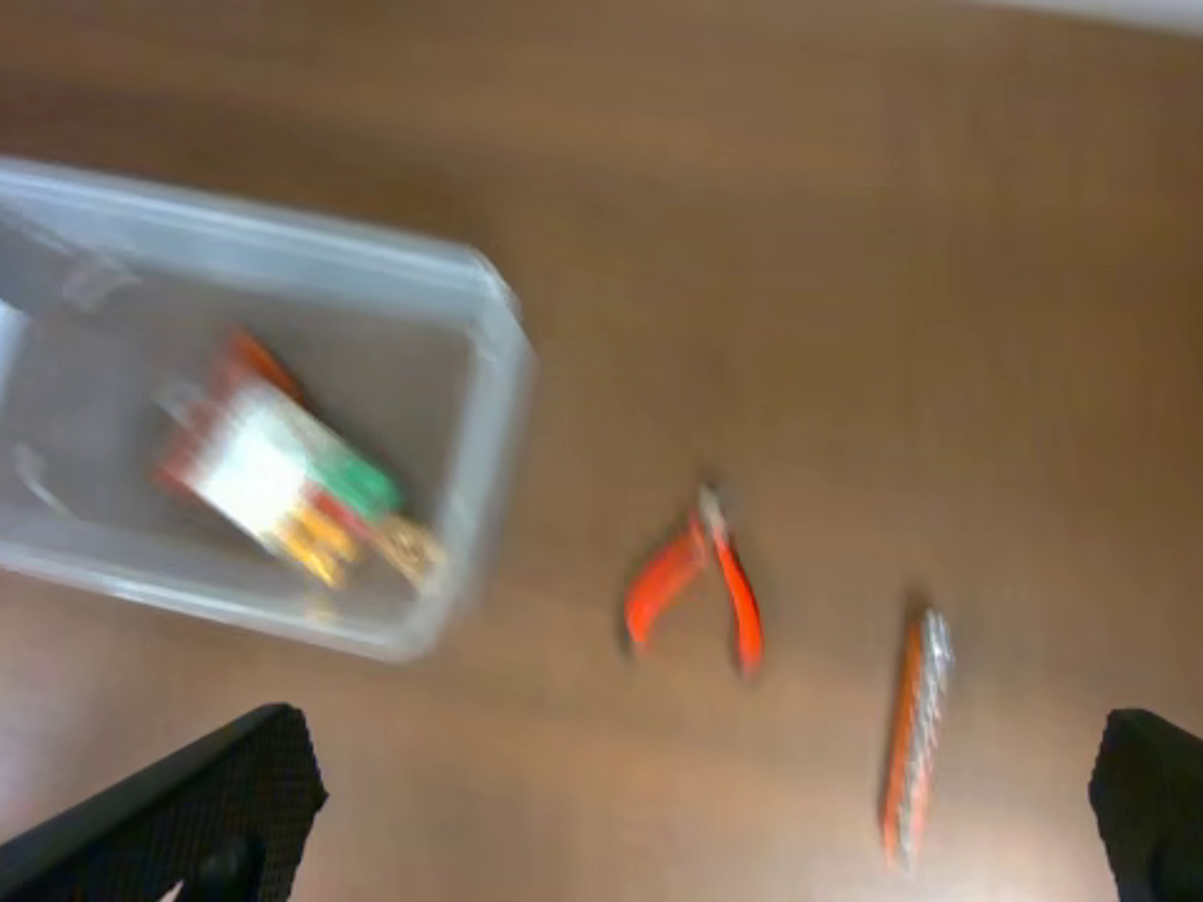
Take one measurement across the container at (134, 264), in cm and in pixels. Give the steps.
Actual size ~ 19.8 cm
Edge pixels: (149, 601), (229, 198)
Apparent size = sqrt((229 - 149)**2 + (601 - 198)**2) = 411 px
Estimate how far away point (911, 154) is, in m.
0.493
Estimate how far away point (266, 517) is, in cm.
42.1
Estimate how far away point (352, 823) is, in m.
0.451
